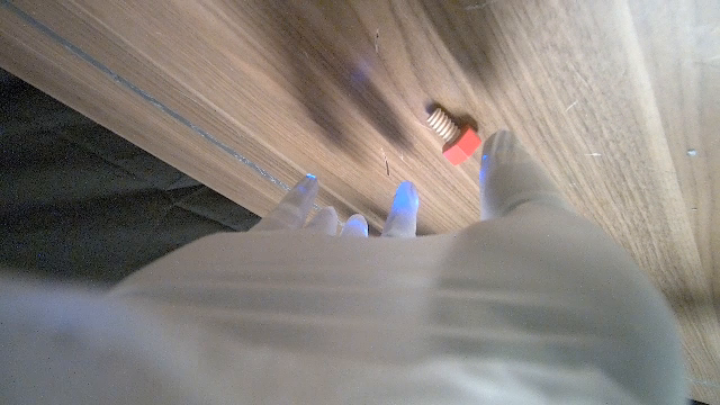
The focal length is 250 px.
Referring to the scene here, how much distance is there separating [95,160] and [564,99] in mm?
676

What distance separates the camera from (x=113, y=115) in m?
0.391

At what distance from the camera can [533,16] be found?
10.9 centimetres

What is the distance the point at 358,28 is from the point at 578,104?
124 millimetres

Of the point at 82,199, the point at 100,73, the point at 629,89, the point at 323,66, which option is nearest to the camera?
the point at 629,89

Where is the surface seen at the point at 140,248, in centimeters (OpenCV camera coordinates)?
(-42.2, 6.5, 46.9)

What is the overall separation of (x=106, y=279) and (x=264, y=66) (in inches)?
19.62

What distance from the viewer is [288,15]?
5.82 inches

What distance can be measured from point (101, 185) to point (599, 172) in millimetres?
696

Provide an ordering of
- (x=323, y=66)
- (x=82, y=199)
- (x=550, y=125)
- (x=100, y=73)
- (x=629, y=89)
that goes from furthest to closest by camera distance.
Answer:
1. (x=82, y=199)
2. (x=100, y=73)
3. (x=323, y=66)
4. (x=550, y=125)
5. (x=629, y=89)

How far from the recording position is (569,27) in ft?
0.352

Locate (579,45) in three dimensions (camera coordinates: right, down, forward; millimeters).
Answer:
(96, -68, 111)

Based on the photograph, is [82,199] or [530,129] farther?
[82,199]

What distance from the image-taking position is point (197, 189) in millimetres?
536

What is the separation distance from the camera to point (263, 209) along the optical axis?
537 millimetres

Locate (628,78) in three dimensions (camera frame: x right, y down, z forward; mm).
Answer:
(121, -56, 115)

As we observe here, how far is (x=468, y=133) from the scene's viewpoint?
0.158m

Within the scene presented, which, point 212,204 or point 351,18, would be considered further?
point 212,204

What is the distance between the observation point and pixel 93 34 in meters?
0.233

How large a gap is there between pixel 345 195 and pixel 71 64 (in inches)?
14.08

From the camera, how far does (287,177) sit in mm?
346

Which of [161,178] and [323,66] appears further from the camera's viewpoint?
[161,178]

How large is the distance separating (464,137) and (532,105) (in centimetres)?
3.8
